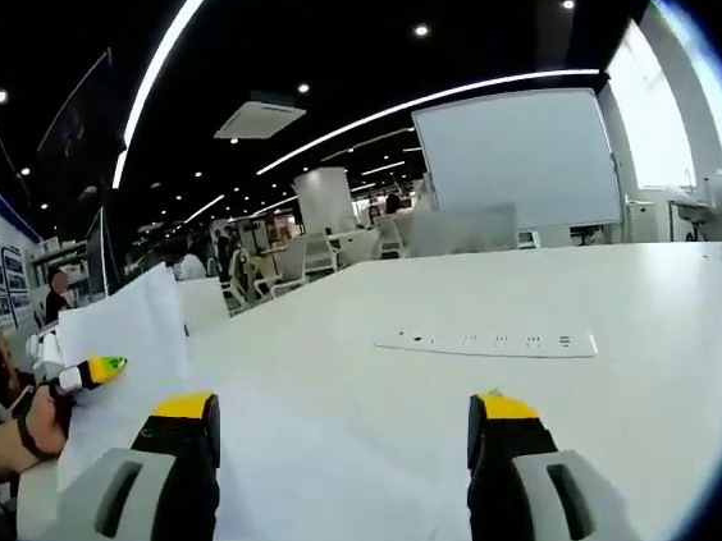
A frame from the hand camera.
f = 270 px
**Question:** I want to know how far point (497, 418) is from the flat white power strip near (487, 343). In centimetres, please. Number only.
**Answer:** 24.8

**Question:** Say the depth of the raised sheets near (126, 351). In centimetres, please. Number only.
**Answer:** 19.8

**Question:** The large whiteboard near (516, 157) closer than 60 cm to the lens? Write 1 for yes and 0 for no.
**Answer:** 0

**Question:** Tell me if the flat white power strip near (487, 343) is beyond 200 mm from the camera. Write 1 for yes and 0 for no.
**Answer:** 1

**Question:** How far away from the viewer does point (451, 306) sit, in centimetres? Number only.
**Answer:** 45.1

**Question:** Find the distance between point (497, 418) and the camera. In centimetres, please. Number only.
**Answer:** 7.8

